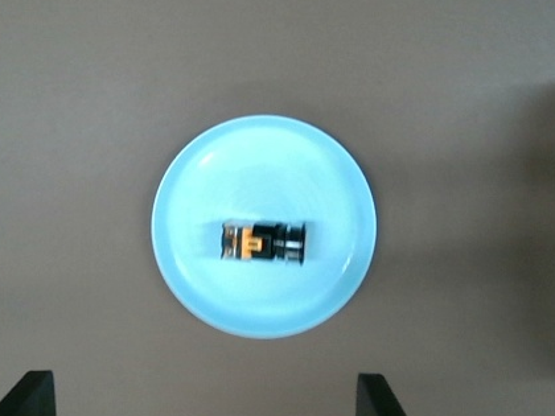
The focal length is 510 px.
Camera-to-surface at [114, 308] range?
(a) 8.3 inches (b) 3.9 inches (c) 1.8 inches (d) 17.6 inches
(d)

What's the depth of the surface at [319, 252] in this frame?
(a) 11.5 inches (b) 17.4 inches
(b)

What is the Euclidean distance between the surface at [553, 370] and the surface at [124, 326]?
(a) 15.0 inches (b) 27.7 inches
(a)

